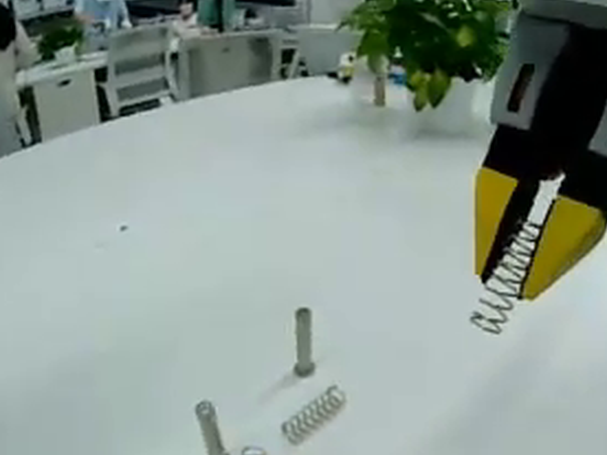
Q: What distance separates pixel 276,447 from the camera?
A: In this image, the depth of pixel 276,447 is roughly 284 mm.
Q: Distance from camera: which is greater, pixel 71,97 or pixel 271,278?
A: Of pixel 71,97 and pixel 271,278, the one farther from the camera is pixel 71,97.
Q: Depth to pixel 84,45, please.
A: Along the camera's viewing axis, pixel 84,45 is 3185 mm out.
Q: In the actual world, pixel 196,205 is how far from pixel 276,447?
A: The distance of pixel 196,205 from pixel 276,447 is about 402 mm.
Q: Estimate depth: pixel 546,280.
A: As far as I can tell, pixel 546,280 is 168 mm from the camera.
